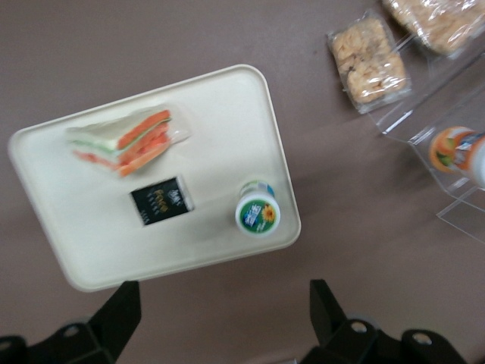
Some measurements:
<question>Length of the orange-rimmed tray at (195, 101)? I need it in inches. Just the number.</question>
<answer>Orange-rimmed tray not visible</answer>
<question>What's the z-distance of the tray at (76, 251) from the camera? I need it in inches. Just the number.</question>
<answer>18.3</answer>
